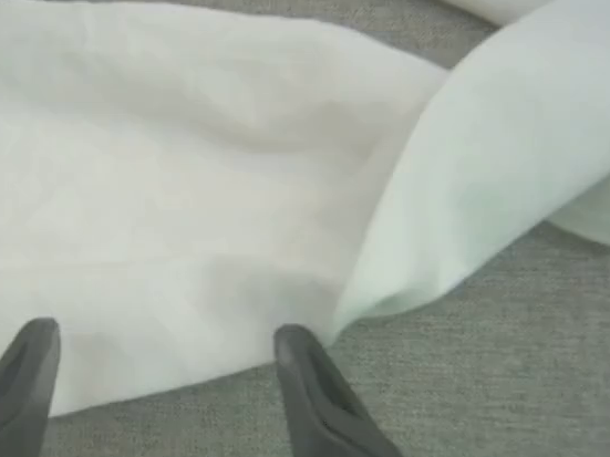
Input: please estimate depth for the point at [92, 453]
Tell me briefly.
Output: Somewhere near 0.114 meters.
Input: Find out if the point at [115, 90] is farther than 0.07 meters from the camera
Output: Yes
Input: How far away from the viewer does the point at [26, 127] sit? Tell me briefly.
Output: 0.141 meters.
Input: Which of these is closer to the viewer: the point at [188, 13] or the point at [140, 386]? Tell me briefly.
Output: Closer: the point at [140, 386]
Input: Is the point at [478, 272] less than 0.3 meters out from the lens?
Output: Yes
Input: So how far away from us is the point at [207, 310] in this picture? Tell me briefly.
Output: 0.122 meters from the camera.
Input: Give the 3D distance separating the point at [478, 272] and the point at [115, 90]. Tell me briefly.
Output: Approximately 0.099 meters.
